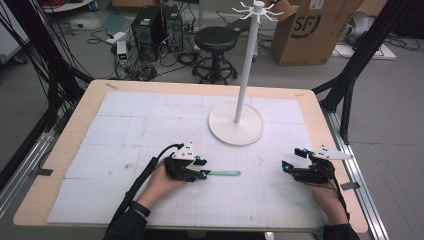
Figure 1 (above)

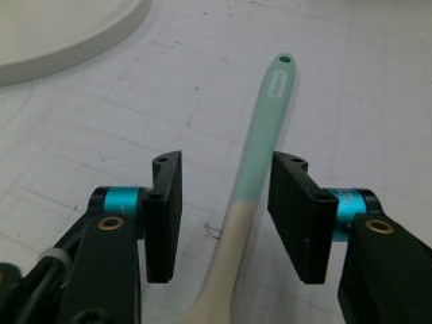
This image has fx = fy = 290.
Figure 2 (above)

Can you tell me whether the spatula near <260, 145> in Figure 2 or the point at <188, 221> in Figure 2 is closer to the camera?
the point at <188, 221> in Figure 2
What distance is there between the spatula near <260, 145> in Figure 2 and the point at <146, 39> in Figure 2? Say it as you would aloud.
eleven centimetres
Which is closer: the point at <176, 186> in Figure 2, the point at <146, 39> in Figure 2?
the point at <176, 186> in Figure 2
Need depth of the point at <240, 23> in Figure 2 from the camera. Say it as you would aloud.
twenty-one centimetres
